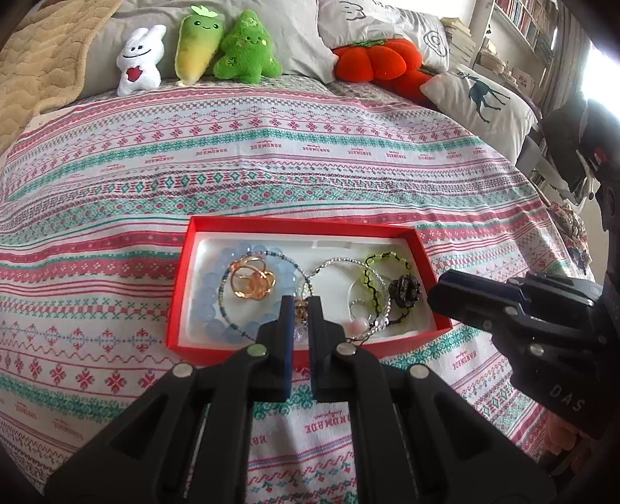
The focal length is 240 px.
> Assess if the point at (142,184) is at a larger distance from the camera than the point at (437,340).
yep
> Assess if the point at (141,408) is at a larger distance from the camera than the point at (239,141).
nope
> Assess if the point at (392,244) is at a larger distance from the camera than the point at (221,63).
nope
> Give me the direct distance from the point at (141,408) to the point at (142,184). Give it in millimetres.
231 millimetres
